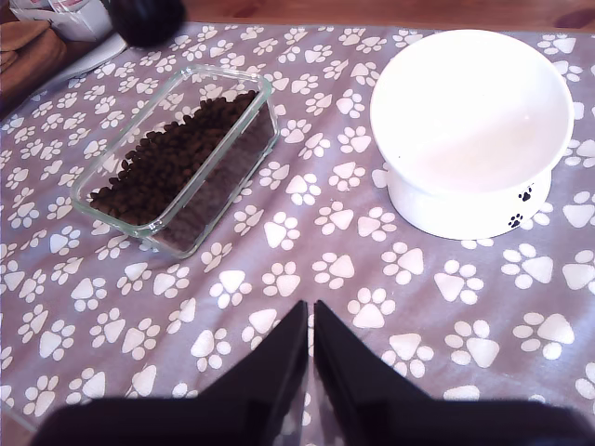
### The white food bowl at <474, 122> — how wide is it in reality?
12.5cm

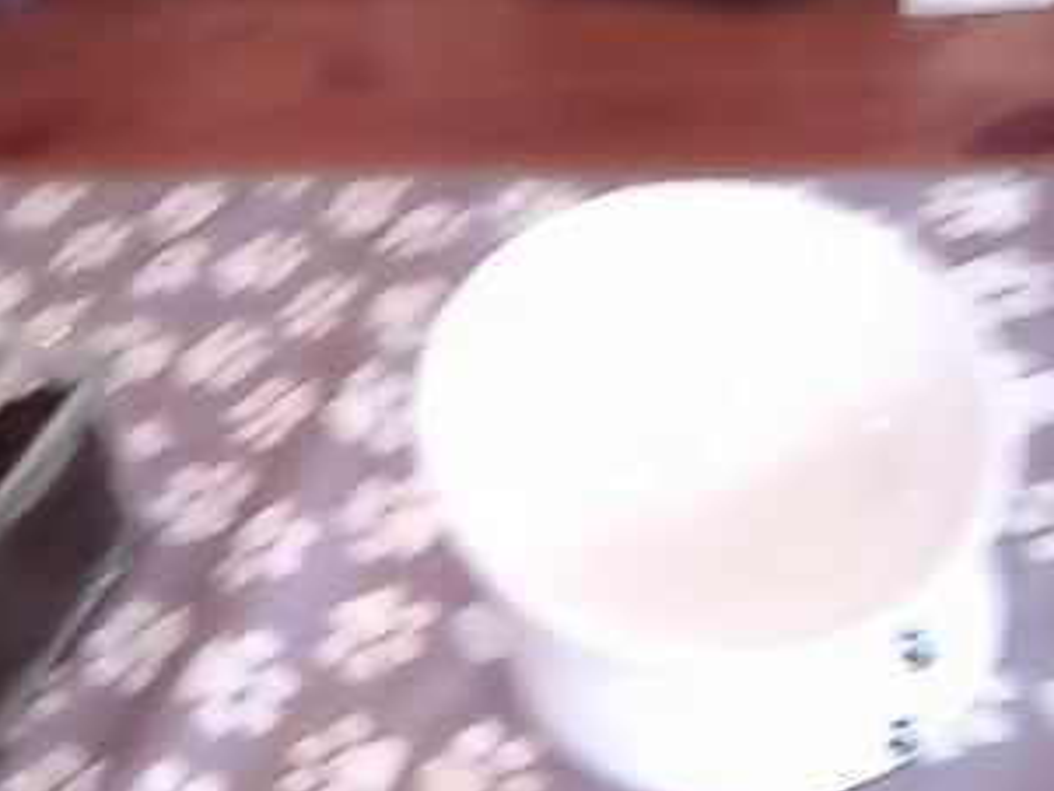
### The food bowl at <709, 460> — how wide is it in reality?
12.4cm

